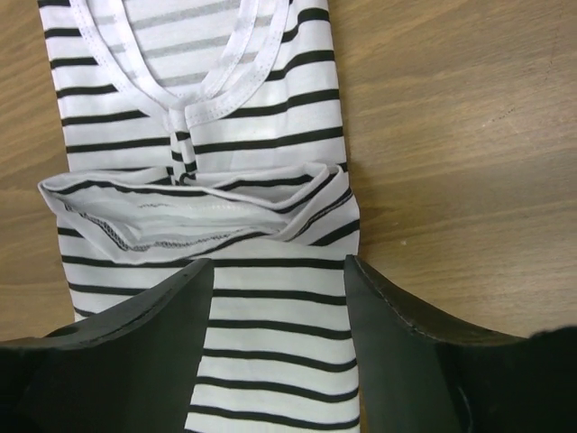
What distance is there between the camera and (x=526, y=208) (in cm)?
16.8

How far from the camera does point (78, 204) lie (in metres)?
0.23

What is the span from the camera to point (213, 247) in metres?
0.20

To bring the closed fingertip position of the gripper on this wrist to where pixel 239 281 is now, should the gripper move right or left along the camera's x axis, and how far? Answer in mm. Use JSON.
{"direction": "left", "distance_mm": 25}

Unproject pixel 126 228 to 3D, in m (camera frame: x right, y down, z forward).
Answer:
(-0.105, 0.006, 0.227)

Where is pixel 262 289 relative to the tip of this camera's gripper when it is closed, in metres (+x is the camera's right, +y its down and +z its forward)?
(-0.011, 0.022, 0.061)

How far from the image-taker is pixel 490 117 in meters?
0.17

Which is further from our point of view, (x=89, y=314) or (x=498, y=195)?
(x=89, y=314)

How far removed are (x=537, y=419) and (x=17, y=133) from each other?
1.145ft

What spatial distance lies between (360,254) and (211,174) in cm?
9.6

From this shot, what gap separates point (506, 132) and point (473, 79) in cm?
2.9

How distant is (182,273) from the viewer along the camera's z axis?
0.12m

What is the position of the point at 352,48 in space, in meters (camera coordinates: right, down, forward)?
(0.032, -0.088, 0.182)

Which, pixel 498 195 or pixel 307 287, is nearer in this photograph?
pixel 498 195

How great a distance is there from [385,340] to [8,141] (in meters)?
0.33

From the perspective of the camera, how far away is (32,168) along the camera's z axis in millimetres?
276

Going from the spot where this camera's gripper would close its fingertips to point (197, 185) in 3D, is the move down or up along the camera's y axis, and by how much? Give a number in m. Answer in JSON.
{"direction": "up", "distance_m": 0.039}

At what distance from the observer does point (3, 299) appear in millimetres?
316

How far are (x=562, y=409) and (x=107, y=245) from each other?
23.3 cm

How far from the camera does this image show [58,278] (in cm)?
28.6

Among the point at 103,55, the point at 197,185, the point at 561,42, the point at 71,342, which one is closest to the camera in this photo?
the point at 71,342

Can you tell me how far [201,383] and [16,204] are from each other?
0.21 metres

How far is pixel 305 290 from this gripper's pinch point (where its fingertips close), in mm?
58

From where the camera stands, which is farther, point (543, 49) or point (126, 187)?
point (126, 187)

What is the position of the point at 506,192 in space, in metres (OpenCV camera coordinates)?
(0.104, -0.013, 0.170)

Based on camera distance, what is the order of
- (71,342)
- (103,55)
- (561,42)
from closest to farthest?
(71,342)
(561,42)
(103,55)

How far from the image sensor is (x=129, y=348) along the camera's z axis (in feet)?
0.24
